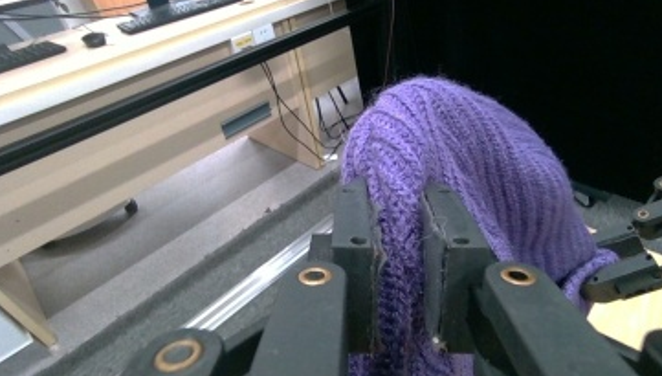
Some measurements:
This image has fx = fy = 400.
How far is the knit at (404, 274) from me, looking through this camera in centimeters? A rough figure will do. approximately 9 centimetres
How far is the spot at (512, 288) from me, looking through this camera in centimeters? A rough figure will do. approximately 7 centimetres
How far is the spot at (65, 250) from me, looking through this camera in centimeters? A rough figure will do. approximately 164 centimetres
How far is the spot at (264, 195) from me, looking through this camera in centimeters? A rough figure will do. approximately 171 centimetres
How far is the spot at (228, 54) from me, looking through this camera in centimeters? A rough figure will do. approximately 132 centimetres
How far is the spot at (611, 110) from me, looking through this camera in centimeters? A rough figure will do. approximately 113 centimetres
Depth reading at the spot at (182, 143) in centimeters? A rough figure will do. approximately 136 centimetres
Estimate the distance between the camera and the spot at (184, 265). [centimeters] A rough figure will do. approximately 146 centimetres
